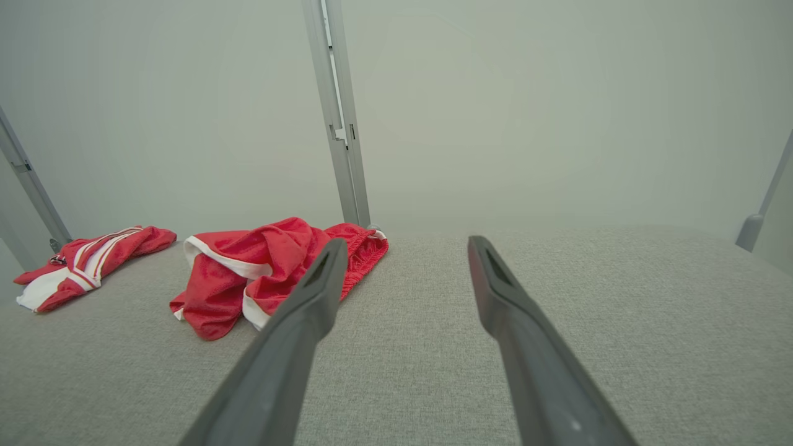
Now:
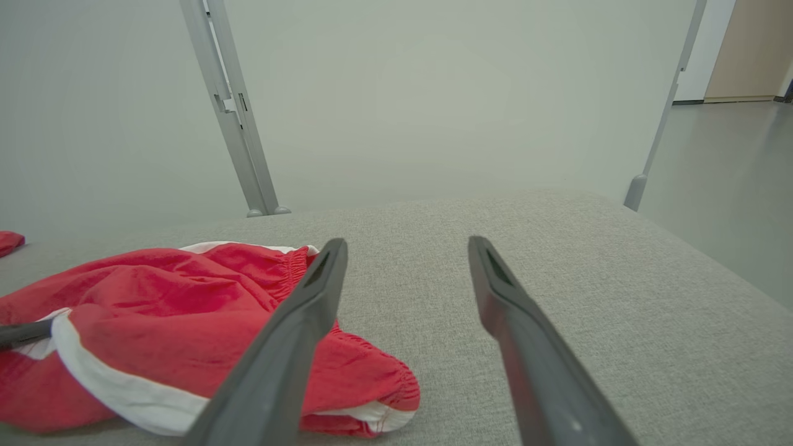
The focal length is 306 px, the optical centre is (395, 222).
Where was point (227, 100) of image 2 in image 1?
[338, 130]
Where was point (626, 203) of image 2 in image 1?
[738, 242]
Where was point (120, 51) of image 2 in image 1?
[258, 85]
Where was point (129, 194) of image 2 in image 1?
[248, 204]
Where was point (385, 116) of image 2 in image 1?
[477, 145]
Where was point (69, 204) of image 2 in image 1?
[200, 208]
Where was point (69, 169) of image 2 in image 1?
[204, 179]
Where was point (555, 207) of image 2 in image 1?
[666, 246]
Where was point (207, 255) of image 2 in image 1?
hidden
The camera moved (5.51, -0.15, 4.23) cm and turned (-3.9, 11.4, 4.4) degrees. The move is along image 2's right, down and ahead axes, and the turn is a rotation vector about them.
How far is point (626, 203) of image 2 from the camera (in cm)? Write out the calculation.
Same point in image 1: (738, 242)
Lens distortion: too large to triangulate
Depth by eye ~ 82.4 cm
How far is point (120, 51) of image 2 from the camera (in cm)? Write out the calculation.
Same point in image 1: (258, 85)
Lens distortion: too large to triangulate
Depth by eye ~ 56.1 cm
